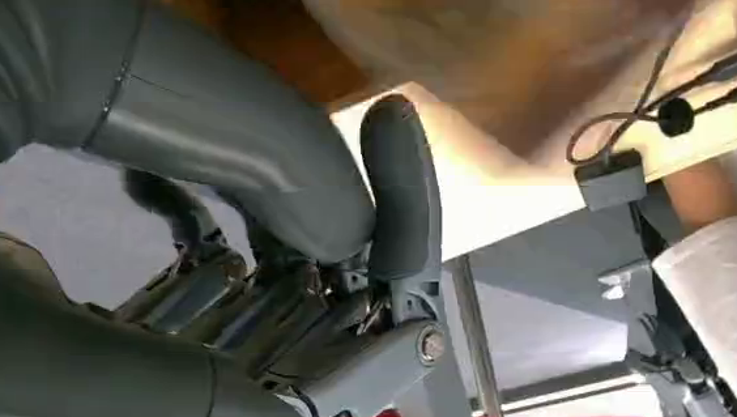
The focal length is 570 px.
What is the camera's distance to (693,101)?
38.1 cm

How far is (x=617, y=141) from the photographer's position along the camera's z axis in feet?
1.38

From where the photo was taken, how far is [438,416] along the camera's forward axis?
1332 millimetres

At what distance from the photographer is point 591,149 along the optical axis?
0.41 meters
